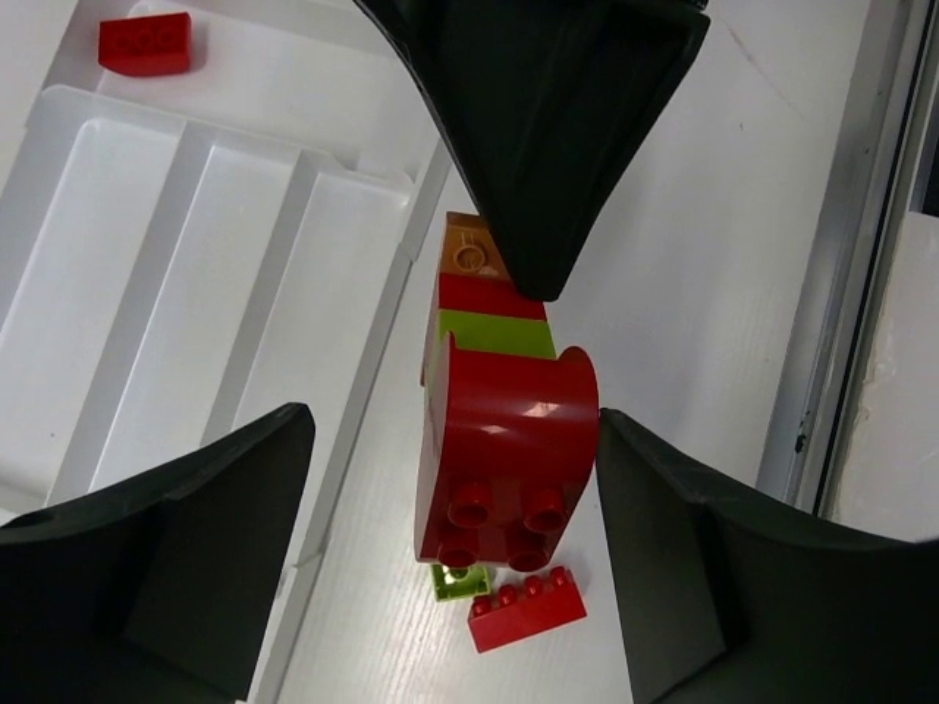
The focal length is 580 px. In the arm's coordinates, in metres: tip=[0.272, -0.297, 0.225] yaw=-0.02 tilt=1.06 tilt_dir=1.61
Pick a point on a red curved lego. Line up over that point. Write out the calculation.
Red curved lego: pixel (514, 421)
Where the gripper would land: (446, 421)
Error right in the image ≈ 0.018 m
Error up in the image ≈ -0.003 m
Image right, in the arm's axes = (cos(yaw), sin(yaw)) = (cos(-0.02), sin(-0.02)) = (1.000, -0.020)
Image up, in the arm's axes = (-sin(yaw), cos(yaw)) = (0.020, 1.000)
Move = error right × image right + error up × image up = 0.018 × (1.000, -0.020) + (-0.003) × (0.020, 1.000) = (0.018, -0.003) m
New position = tip + move = (0.272, -0.297) + (0.018, -0.003) = (0.290, -0.300) m
Distance to move = √(0.018² + (-0.003)²) = 0.018 m
Already lined up (within 0.02 m)? 0.018 < 0.02, so yes
